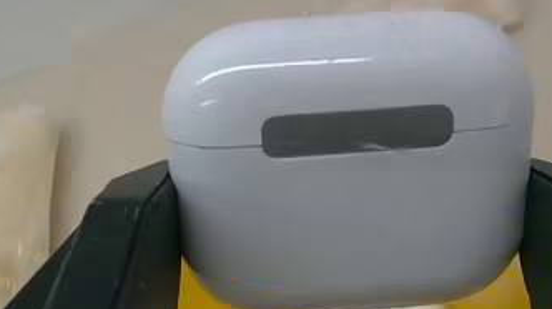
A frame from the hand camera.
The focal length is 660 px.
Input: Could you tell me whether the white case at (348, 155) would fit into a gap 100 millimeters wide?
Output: Yes
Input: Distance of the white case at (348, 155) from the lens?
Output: Roughly 3.3 inches
